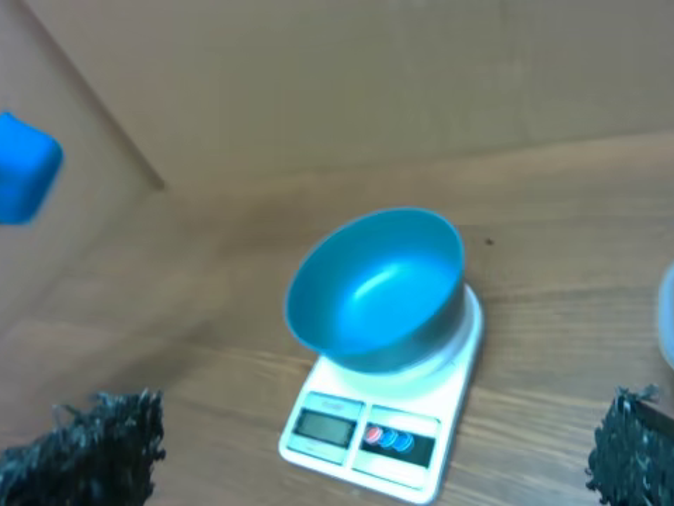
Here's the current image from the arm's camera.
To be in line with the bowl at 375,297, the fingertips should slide 0.012 m left.
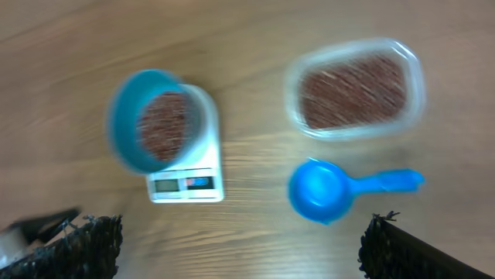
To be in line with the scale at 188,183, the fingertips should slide 0.108 m left.
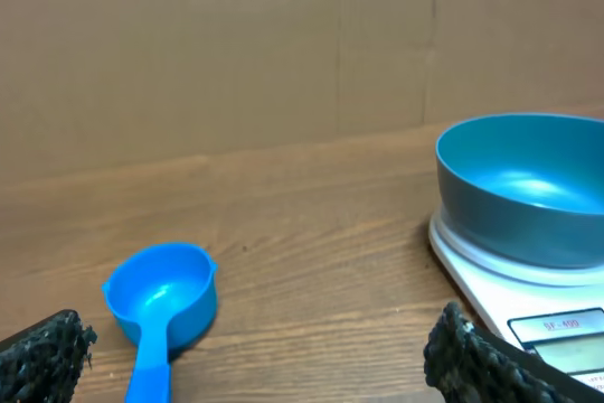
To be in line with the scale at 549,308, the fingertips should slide 0.204 m right.
